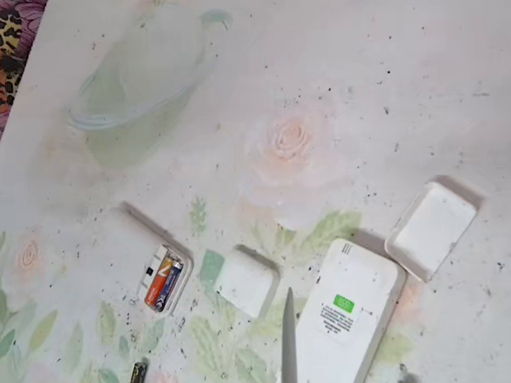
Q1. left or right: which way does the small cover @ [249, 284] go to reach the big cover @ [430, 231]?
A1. right

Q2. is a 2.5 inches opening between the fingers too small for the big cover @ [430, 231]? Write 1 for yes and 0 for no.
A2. 0

